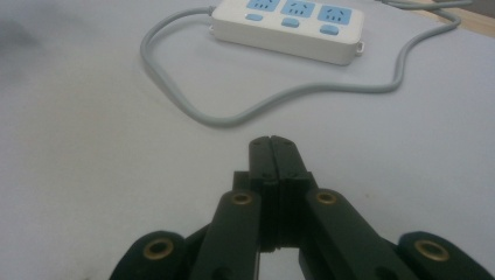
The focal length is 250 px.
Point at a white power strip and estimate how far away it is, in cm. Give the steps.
Position in the image: (308, 29)
Opposite edges: (213, 13), (360, 39)
Apparent size = √((360 - 213)² + (39 - 13)²) = 149 px
Actual size ≈ 16.4 cm
Depth = focal length × actual size / apparent size = 250 × 16.4 / 149 = 27.5 cm
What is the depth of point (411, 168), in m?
0.205
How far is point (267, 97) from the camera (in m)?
0.249
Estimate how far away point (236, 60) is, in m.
0.287
